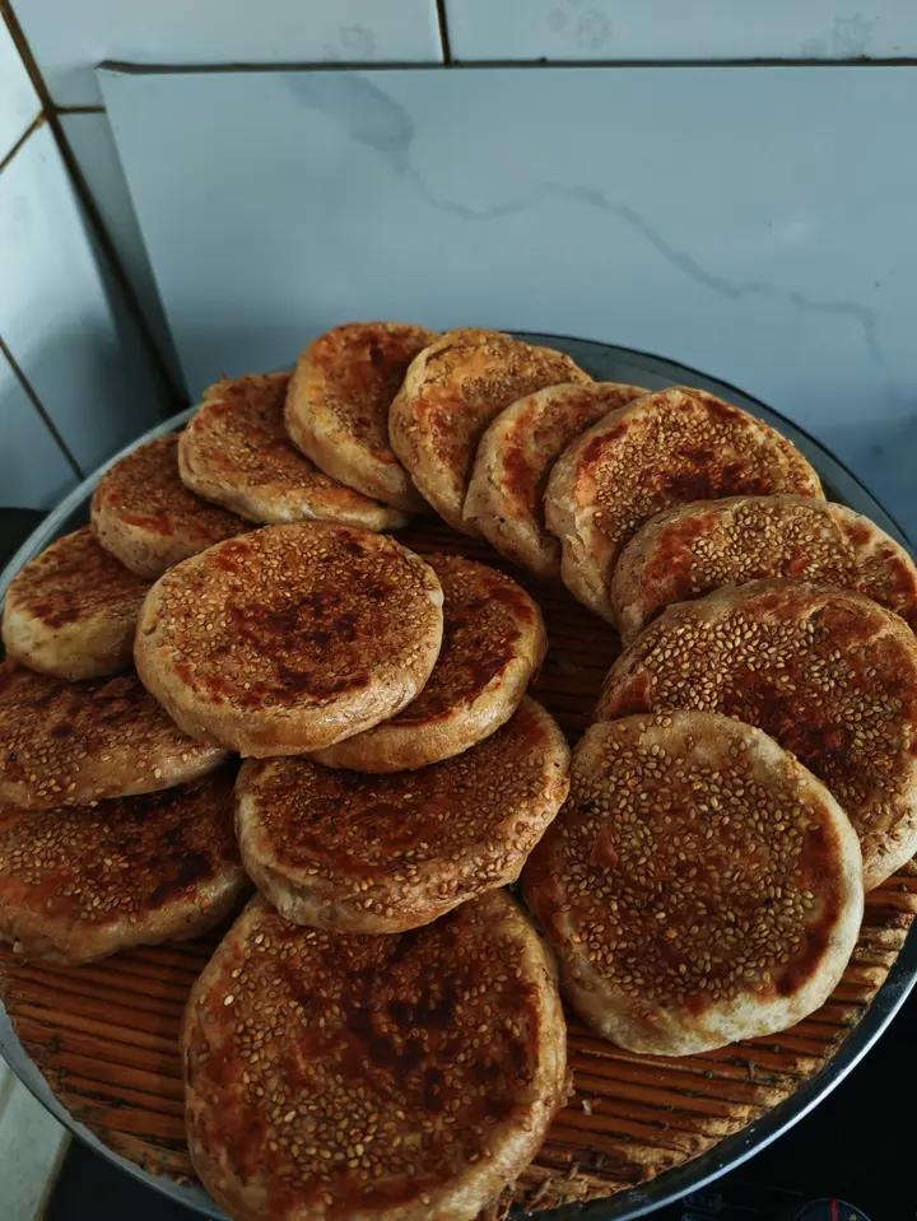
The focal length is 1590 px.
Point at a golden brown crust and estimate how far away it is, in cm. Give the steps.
Pixel: (696, 885)
Endpoints: (647, 717), (741, 1038)
Size in pixels = sqrt((741 - 647)**2 + (1038 - 717)**2) = 334 px
Physical size ~ 9.0 cm
Depth = focal length * physical size / size in pixels = 1590 * 9.0 / 334 = 42.8 cm
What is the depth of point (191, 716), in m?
0.440
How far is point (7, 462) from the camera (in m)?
0.591
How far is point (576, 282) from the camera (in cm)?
59.1
